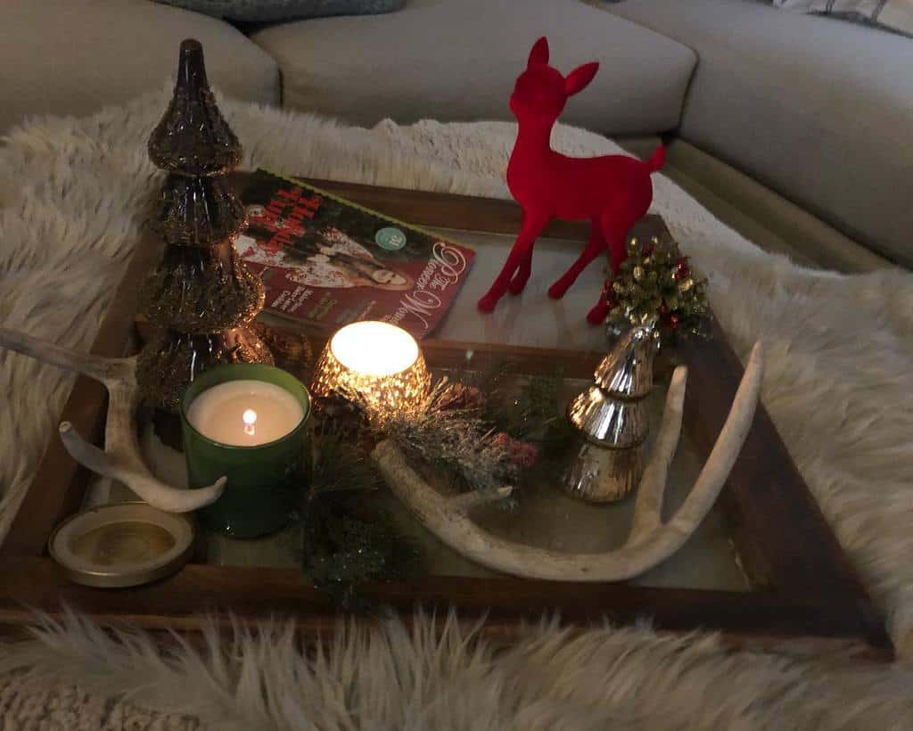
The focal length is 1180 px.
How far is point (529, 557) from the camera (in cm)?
70.7
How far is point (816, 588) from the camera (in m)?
0.724
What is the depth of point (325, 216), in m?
1.008
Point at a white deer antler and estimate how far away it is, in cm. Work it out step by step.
Pixel: (645, 515)
Edge pixels: (438, 535), (733, 464)
Apparent size = √((733 - 438)² + (535 - 464)²) = 303 px
Real size ≈ 18.9 cm
Depth = focal length · real size / apparent size = 1180 · 18.9 / 303 = 73.6 cm
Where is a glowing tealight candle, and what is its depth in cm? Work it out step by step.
Pixel: (374, 366)
Edge pixels: (320, 357), (430, 377)
Apparent size = √((430 - 320)² + (377 - 357)²) = 112 px
Real size ≈ 7.4 cm
Depth = focal length · real size / apparent size = 1180 · 7.4 / 112 = 78.0 cm
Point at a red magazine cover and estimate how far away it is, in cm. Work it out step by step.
Pixel: (346, 259)
Edge pixels: (248, 225), (454, 296)
Apparent size = √((454 - 248)² + (296 - 225)²) = 218 px
Real size ≈ 18.0 cm
Depth = focal length · real size / apparent size = 1180 · 18.0 / 218 = 97.4 cm
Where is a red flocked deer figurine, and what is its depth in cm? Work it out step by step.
Pixel: (566, 183)
Edge pixels: (546, 40), (588, 319)
Apparent size = √((588 - 546)² + (319 - 40)²) = 282 px
Real size ≈ 21.4 cm
Depth = focal length · real size / apparent size = 1180 · 21.4 / 282 = 89.5 cm
